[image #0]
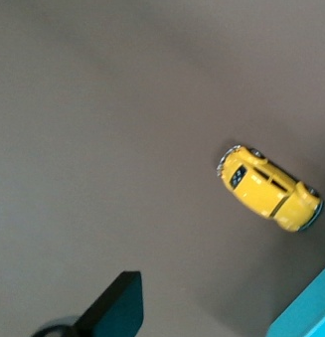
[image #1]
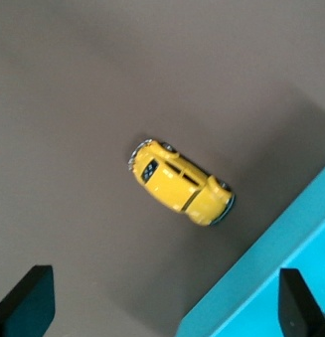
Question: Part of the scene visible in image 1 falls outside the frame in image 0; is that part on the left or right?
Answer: Right.

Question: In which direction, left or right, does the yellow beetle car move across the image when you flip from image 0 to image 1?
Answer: Left.

